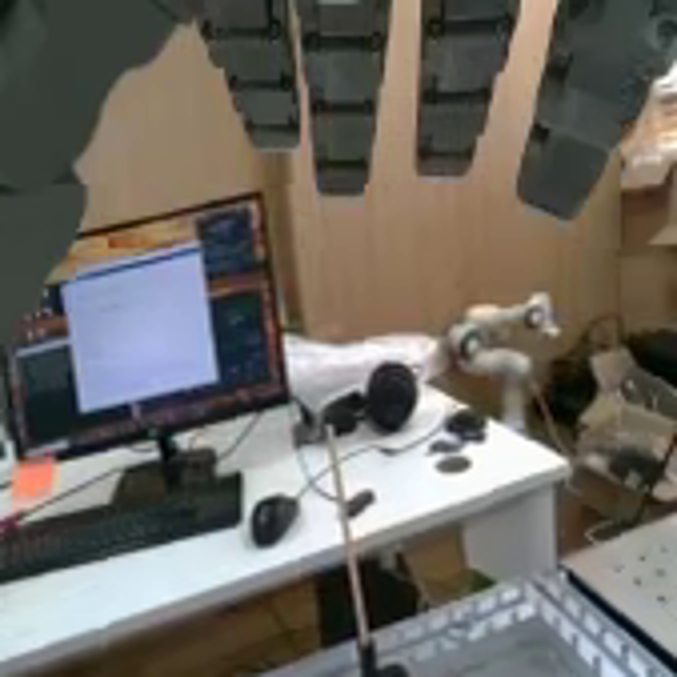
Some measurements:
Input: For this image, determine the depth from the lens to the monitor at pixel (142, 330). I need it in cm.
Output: It's roughly 104 cm from the lens.
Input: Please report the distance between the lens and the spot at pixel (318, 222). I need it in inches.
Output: Close to 101 in.
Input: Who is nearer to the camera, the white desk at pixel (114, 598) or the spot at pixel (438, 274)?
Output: The white desk at pixel (114, 598) is closest.
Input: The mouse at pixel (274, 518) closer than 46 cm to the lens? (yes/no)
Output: no
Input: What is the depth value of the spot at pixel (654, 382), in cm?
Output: The depth is 242 cm.
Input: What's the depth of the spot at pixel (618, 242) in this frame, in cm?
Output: Around 322 cm.
